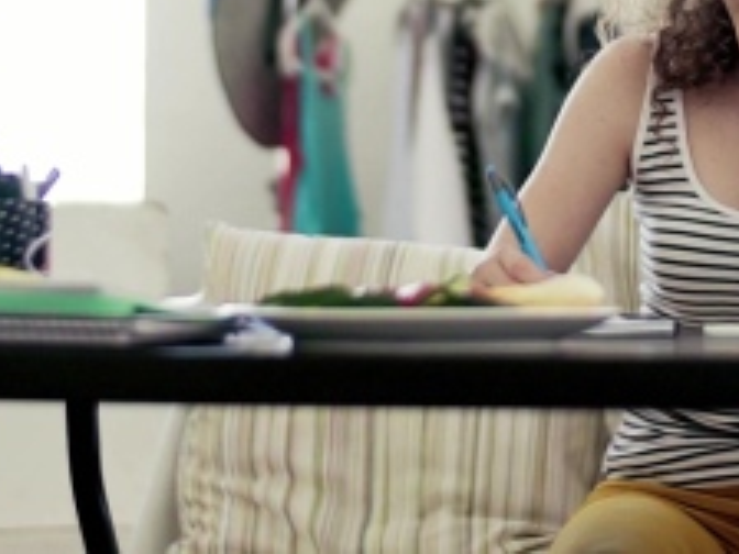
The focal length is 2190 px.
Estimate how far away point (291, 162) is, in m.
4.340
